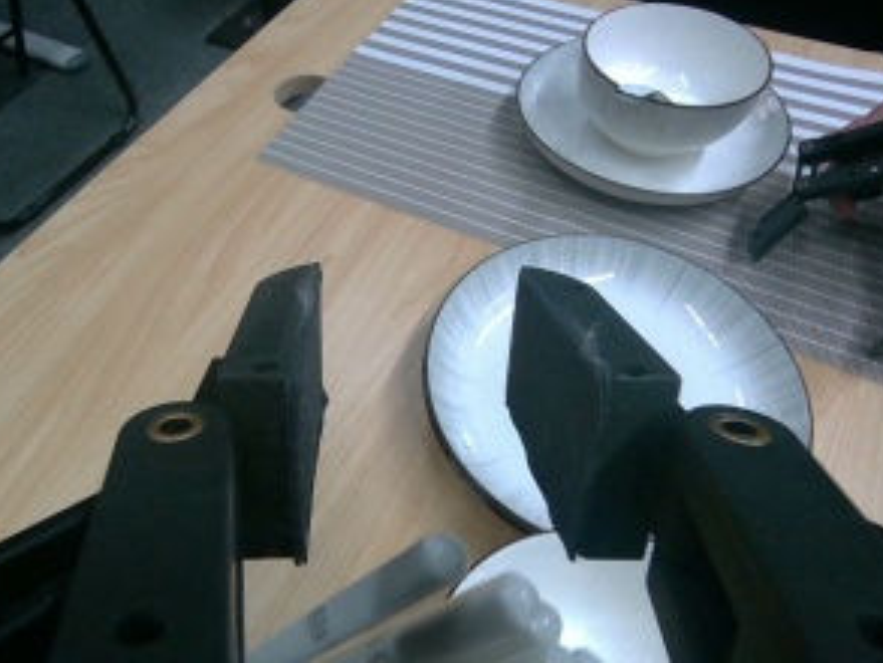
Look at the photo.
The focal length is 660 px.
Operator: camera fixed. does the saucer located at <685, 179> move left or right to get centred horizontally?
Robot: left
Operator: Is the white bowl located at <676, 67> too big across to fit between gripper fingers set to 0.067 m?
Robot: Yes.
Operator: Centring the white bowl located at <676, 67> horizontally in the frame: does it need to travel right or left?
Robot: left
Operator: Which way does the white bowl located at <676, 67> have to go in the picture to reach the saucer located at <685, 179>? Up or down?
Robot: down
